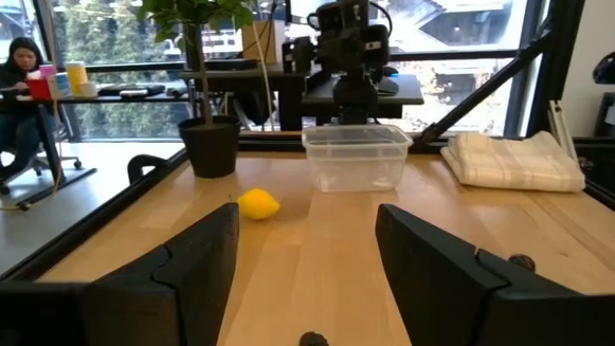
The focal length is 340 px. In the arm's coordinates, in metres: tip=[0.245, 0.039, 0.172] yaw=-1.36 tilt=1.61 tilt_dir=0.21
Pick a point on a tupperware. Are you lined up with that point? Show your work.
Tupperware: pixel (355, 156)
Where the gripper would land if lowered straight down: below the image
Gap right in the image: about 0.102 m
Gap up in the image: about 0.404 m
Image right, in the arm's axes = (cos(yaw), sin(yaw)) = (cos(-1.36), sin(-1.36)) = (0.209, -0.978)
Image up, in the arm's axes = (-sin(yaw), cos(yaw)) = (0.978, 0.209)
Move = gap right * image right + gap up * image up = 0.102 * (0.209, -0.978) + 0.404 * (0.978, 0.209) = (0.416, -0.015) m
Goal = tip + move = (0.245, 0.039) + (0.416, -0.015) = (0.661, 0.024) m
Distance to move = sqrt(0.416^2 + (-0.015)^2) = 0.416 m
Lined up (within 0.02 m)? 0.416 >= 0.02, so no
